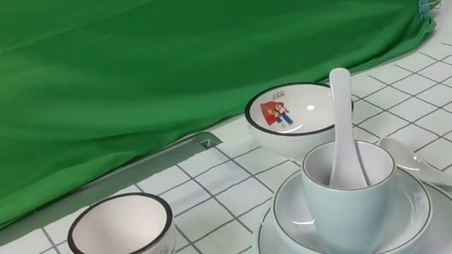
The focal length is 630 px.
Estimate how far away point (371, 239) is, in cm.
48.4
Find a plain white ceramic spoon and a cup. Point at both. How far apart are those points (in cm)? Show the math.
Plain white ceramic spoon: pixel (349, 176), depth ≈ 52.0 cm
Cup: pixel (122, 230), depth ≈ 48.8 cm
Difference across the image ≈ 18.2 cm
Depth difference = 52.0 - 48.8 = 3.2 cm
Distance = √(difference across the image² + depth difference²) = √(18.2² + 3.2²) = 18.5 cm
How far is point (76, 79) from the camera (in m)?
0.639
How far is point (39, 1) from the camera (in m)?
0.605
